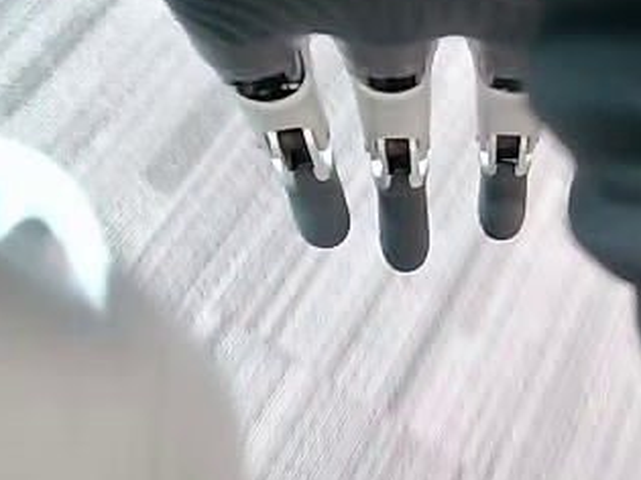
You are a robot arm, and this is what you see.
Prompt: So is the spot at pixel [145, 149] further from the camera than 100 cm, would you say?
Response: no

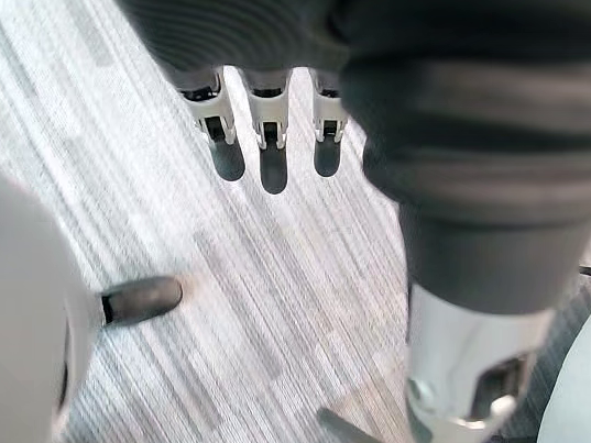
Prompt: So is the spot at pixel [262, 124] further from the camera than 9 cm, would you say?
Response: yes

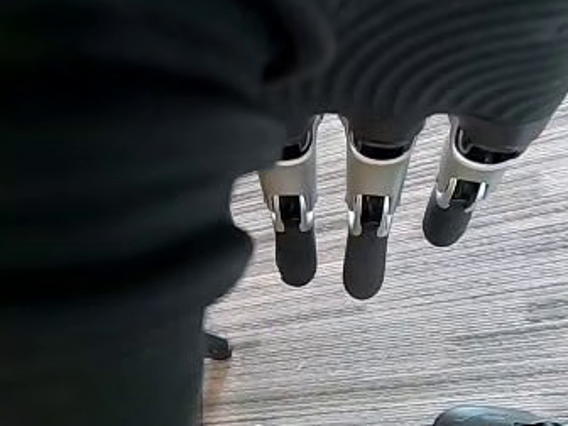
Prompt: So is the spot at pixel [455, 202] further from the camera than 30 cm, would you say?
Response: no

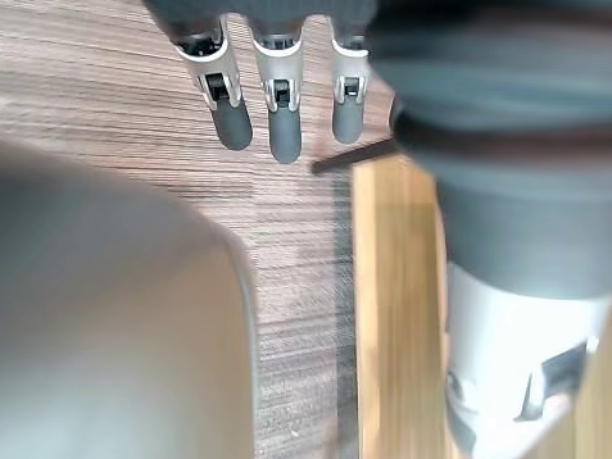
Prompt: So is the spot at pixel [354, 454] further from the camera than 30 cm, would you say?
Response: yes

